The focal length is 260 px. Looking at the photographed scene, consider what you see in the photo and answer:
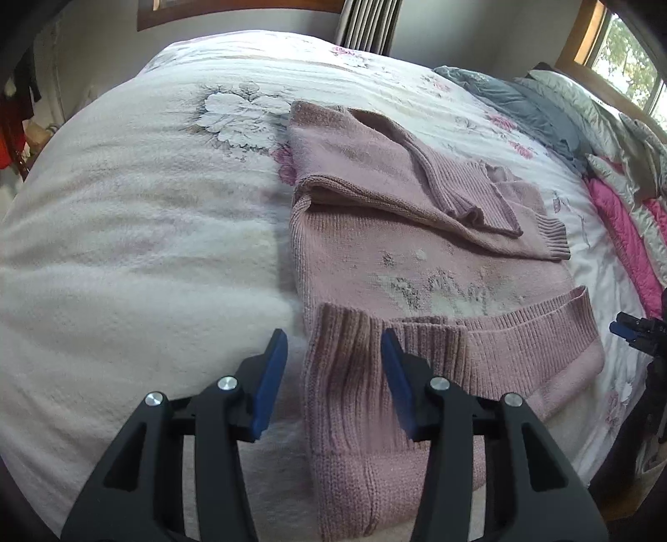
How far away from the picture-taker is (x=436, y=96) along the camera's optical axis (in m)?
0.582

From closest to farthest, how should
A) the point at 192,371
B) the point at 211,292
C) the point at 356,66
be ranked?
the point at 192,371 → the point at 211,292 → the point at 356,66

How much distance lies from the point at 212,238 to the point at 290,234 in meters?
0.056

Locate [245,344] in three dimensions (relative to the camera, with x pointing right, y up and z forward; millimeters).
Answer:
(-49, -38, 129)

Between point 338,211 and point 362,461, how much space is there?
17.8cm

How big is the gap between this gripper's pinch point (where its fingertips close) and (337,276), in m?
0.050

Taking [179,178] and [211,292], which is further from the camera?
[179,178]

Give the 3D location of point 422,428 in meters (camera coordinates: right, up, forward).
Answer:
(0.026, -0.046, 0.063)

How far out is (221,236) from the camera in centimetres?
16.8

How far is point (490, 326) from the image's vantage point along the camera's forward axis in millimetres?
182

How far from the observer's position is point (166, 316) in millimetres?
122

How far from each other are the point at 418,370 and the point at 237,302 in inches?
4.21

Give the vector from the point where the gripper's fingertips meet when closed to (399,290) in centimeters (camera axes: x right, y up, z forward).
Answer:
(4.5, 2.3, 4.5)

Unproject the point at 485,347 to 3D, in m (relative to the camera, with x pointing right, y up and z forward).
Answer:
(0.113, -0.055, 0.164)

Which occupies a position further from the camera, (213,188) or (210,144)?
(210,144)

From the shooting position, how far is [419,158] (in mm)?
272

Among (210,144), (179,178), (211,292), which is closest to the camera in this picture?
(211,292)

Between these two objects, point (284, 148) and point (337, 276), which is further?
point (284, 148)

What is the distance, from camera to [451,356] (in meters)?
0.133

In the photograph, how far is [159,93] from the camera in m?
0.240

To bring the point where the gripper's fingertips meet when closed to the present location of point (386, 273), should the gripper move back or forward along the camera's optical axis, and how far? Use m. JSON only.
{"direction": "forward", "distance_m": 0.051}

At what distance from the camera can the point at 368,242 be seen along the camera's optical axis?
19.5 cm

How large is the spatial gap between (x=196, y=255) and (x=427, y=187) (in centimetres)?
23.4

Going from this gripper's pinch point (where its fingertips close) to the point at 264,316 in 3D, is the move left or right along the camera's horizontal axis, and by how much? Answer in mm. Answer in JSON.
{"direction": "left", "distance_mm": 41}

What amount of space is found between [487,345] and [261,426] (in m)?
0.169

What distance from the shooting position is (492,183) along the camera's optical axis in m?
0.318

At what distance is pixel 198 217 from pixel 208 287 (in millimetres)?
65
